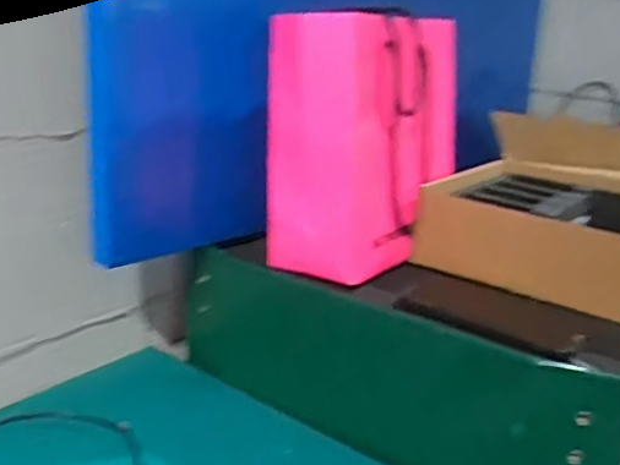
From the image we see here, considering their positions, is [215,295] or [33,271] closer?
[33,271]

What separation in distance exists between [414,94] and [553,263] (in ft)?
0.733

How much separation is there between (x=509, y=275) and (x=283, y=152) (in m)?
0.298

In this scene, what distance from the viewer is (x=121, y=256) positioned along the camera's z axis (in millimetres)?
830

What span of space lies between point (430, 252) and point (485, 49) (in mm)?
570

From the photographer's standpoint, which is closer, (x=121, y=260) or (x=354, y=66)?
(x=354, y=66)

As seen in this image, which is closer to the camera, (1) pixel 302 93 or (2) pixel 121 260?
(1) pixel 302 93

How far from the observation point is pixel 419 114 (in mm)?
733

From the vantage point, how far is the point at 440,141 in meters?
0.783

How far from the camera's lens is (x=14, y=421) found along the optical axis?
26.57 inches

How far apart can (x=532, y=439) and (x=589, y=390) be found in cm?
7.2

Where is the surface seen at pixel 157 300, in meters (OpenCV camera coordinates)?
(-0.171, 0.076, 0.785)

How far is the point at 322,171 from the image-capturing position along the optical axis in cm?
65.6

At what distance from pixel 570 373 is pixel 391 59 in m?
0.334

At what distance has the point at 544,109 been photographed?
142.1cm

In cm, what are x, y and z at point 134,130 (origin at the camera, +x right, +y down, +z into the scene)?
(-20.2, -11.8, 80.6)

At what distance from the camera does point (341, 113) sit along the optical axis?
628 mm

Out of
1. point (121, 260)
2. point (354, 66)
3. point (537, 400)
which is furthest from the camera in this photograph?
point (121, 260)

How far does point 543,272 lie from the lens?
0.755 meters

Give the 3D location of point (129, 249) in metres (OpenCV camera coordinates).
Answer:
(-0.215, 0.020, 0.836)

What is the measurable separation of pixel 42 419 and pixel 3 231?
0.187 metres

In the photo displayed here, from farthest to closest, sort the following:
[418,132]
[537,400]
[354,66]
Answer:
[418,132] > [354,66] > [537,400]

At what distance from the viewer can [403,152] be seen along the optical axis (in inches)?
28.76
